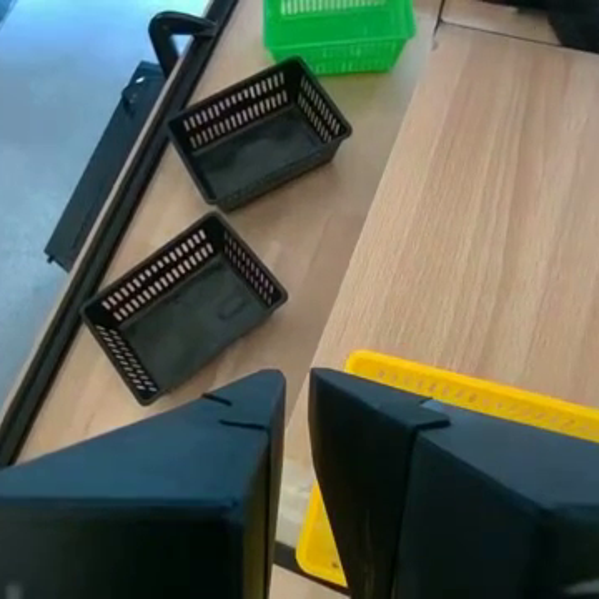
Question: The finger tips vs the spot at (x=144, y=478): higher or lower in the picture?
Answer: The finger tips are higher in the picture.

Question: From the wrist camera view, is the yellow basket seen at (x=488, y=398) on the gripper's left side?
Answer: nope

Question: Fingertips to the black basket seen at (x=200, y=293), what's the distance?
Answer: It measures 43.1 centimeters.

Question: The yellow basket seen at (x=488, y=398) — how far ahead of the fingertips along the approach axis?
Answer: Estimated 13.3 centimeters.

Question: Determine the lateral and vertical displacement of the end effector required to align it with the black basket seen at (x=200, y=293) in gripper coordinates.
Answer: It's 5.8 centimeters left and 11.6 centimeters down.

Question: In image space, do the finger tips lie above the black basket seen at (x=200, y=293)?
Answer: Nope.

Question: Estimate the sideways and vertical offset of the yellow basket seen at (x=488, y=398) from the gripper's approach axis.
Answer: Move 10.6 centimeters right and 7.6 centimeters down.

